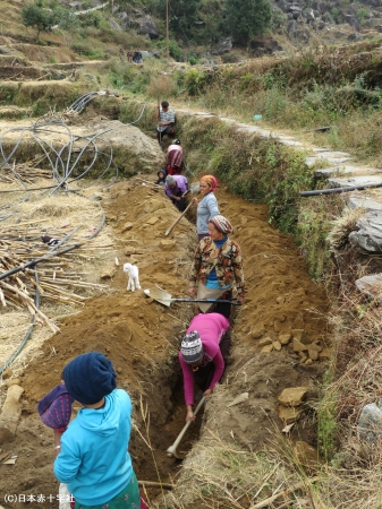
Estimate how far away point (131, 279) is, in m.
4.980
